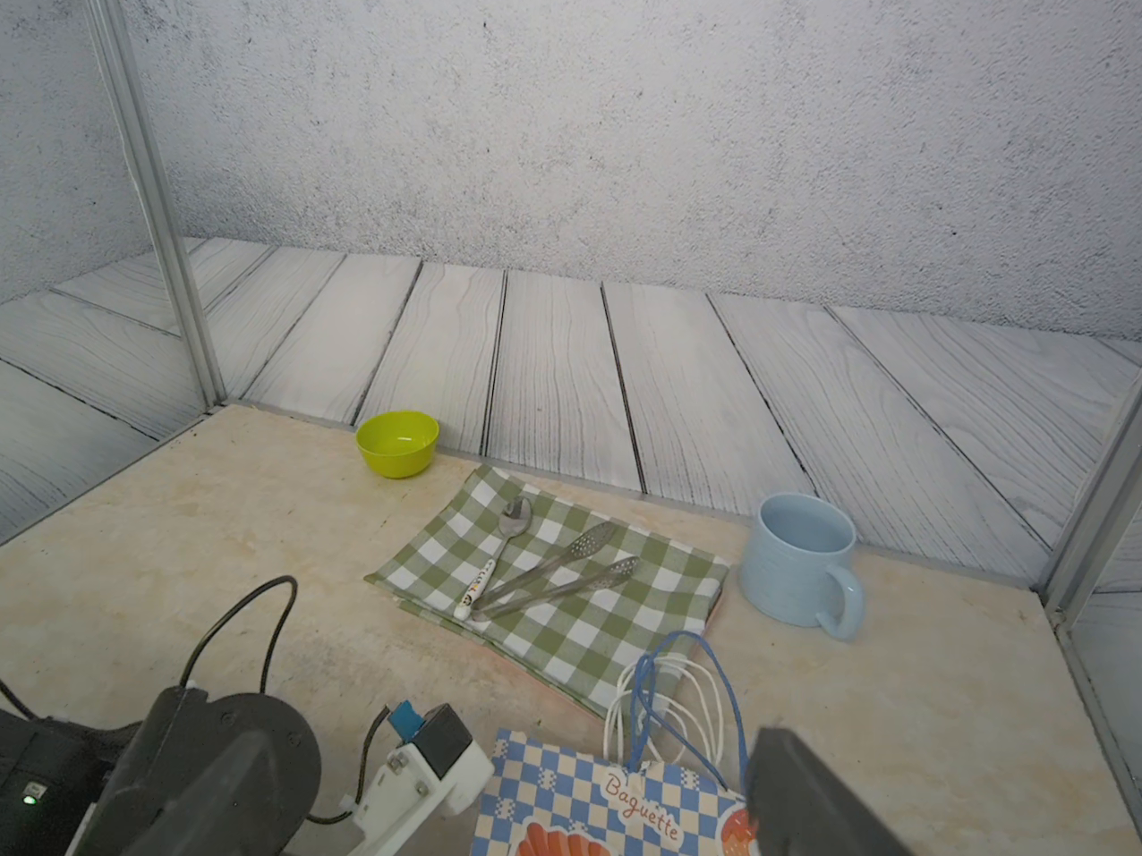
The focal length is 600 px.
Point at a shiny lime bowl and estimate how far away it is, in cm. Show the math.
Location: (396, 438)
Opposite edges: (357, 444), (435, 444)
Size in the image = 435 - 357 = 78 px
True size ≈ 10.1 cm
Distance from the camera = focal length · true size / size in the image = 600 · 10.1 / 78 = 77.7 cm
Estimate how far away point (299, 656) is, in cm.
54.7
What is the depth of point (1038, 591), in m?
0.58
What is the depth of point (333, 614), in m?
0.58
